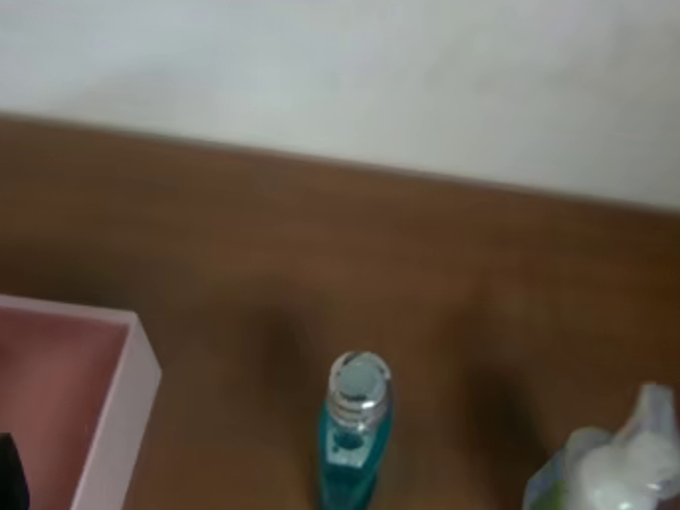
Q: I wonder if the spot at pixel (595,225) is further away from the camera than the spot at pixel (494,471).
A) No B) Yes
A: B
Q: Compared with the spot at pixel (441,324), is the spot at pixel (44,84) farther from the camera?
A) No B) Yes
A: B
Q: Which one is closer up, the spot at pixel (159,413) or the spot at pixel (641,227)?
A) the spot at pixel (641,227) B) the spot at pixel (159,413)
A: B
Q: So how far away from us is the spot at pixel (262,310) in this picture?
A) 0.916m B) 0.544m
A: B
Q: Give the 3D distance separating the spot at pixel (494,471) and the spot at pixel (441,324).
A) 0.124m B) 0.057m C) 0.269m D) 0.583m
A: A
